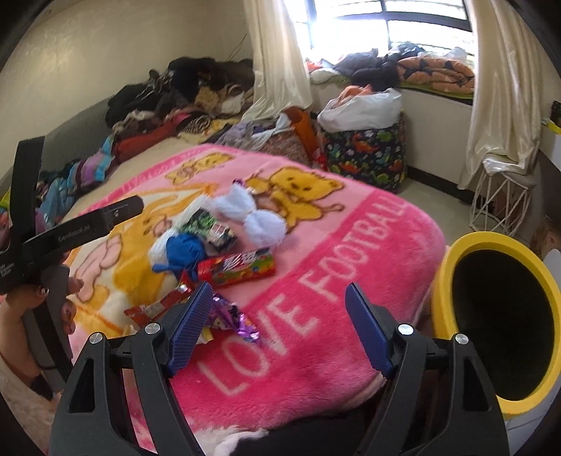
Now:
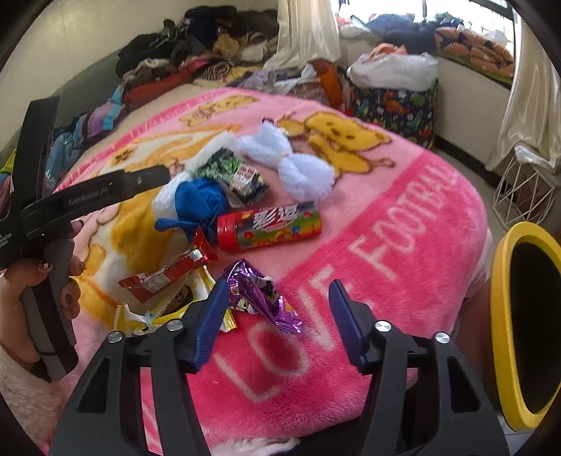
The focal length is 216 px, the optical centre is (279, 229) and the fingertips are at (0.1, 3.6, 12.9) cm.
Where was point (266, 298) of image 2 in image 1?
[233, 318]
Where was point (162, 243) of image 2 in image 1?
[158, 282]
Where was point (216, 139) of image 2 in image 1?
[195, 200]
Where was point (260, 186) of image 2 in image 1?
[230, 238]
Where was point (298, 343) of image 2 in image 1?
[258, 350]
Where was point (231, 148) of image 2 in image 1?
[207, 209]
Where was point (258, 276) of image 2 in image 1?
[227, 302]
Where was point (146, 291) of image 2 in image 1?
[146, 317]
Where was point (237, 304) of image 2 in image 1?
[213, 324]
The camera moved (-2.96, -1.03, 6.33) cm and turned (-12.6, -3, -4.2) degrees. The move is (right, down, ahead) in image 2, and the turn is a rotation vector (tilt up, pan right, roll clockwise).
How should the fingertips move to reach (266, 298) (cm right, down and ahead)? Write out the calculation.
Match in image 1: (233, 318)
Lens distortion: too large to triangulate
Depth ≈ 14.0 cm
Right of the camera ≈ -0.8 cm
Down from the camera ≈ 4.7 cm
From the fingertips = (right, down, depth) - fingertips = (-0.8, 4.7, 14.0) - (0.1, 3.6, 12.9) = (-0.9, 1.1, 1.1) cm
Between the fingers? maybe
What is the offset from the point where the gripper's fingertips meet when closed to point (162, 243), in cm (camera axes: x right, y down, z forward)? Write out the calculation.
Match in image 1: (158, 282)
Lens distortion: too large to triangulate
Depth ≈ 19.9 cm
Right of the camera ≈ -12.0 cm
Down from the camera ≈ 1.4 cm
From the fingertips = (right, down, depth) - fingertips = (-12.0, 1.4, 19.9) - (0.1, 3.6, 12.9) = (-12.1, -2.2, 7.0) cm
Between the fingers? no
